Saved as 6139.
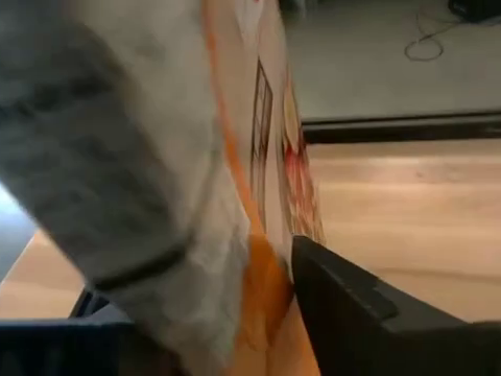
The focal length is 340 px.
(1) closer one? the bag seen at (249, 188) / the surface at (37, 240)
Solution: the bag seen at (249, 188)
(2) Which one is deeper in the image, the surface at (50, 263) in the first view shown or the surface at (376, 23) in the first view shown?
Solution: the surface at (376, 23) in the first view shown
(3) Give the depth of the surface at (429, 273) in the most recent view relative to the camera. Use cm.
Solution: 24.0 centimetres
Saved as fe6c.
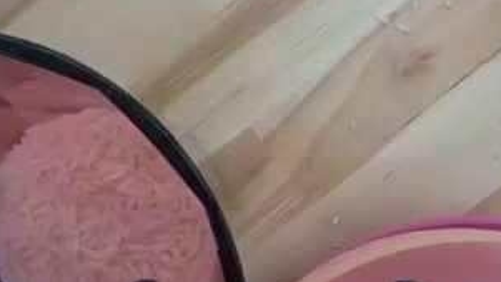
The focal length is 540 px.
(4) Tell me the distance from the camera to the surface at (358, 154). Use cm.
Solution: 23.2 centimetres
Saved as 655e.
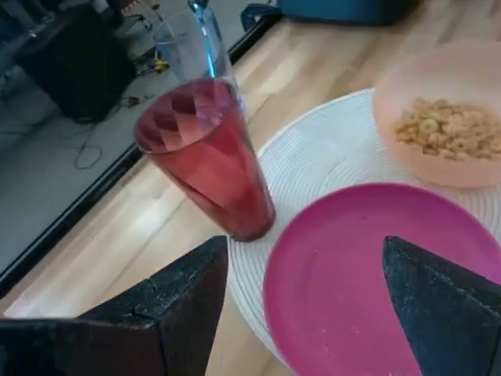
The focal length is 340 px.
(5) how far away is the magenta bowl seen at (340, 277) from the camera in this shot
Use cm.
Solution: 30.1 centimetres
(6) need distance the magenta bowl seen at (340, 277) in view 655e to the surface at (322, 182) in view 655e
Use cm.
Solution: 11.9 centimetres
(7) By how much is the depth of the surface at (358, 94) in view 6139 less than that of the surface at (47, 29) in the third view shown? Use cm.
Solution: 46.0 centimetres
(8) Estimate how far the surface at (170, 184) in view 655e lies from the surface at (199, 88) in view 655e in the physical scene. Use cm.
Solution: 20.3 centimetres
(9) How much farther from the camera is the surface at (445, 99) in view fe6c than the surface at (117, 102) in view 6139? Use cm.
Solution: 19.1 centimetres
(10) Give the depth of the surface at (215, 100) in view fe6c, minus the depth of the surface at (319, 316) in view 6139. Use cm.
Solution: 14.9 centimetres
